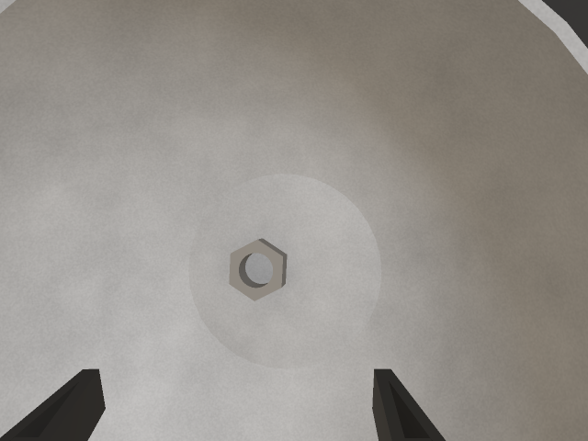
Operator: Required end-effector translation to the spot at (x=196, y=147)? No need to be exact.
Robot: 23 mm to the left, 47 mm up, 76 mm forward
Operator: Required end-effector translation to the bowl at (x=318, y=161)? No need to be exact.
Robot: 22 mm to the right, 42 mm up, 76 mm forward
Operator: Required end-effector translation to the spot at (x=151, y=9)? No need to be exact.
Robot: 27 mm to the left, 90 mm up, 47 mm forward
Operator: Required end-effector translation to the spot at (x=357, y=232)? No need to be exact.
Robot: 36 mm to the right, 17 mm up, 68 mm forward
